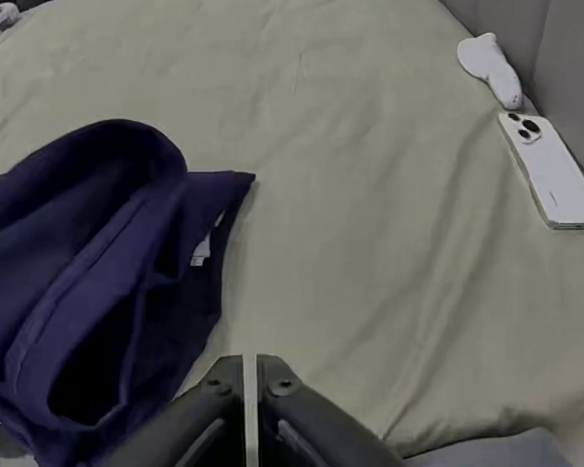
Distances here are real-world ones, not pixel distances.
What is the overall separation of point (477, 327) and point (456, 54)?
1.273 feet

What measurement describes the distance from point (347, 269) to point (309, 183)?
90mm

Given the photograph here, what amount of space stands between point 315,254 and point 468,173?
168mm

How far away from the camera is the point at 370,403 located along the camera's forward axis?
213 millimetres

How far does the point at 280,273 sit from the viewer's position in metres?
0.270

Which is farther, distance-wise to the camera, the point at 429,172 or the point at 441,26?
the point at 441,26

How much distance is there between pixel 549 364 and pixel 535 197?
15.4 centimetres

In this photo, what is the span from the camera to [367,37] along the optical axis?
47.0 cm

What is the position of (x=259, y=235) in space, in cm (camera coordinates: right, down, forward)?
(-2.6, 0.1, 29.0)

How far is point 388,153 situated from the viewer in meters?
0.333

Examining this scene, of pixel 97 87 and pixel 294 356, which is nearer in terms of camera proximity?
pixel 294 356

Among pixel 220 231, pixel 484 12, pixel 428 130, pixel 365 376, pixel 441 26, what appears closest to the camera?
pixel 365 376

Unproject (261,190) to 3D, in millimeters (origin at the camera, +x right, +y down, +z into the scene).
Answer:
(-27, -38, 316)

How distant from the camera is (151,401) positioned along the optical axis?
0.679 feet

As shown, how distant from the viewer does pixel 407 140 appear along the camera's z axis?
342mm

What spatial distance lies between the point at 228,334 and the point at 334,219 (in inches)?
4.87

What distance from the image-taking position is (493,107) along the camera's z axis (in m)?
0.368

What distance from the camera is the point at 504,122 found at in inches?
13.47

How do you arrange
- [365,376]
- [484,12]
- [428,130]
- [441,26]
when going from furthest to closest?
1. [441,26]
2. [484,12]
3. [428,130]
4. [365,376]

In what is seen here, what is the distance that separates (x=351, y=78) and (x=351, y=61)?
43 mm

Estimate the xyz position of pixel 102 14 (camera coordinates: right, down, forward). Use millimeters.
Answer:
(-431, -506, 653)

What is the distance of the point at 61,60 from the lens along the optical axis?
52.5 cm

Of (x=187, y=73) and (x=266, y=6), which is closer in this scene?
(x=187, y=73)
